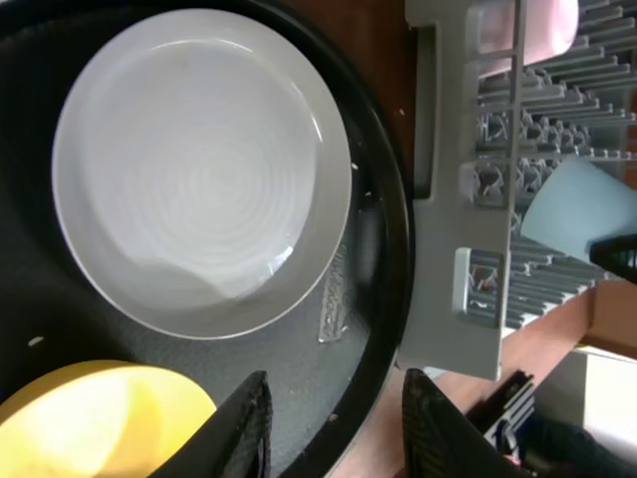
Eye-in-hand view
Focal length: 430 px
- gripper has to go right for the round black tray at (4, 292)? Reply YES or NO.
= NO
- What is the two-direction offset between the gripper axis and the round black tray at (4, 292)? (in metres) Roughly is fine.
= left 0.16, down 0.04
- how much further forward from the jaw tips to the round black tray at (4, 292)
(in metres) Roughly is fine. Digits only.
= 0.10
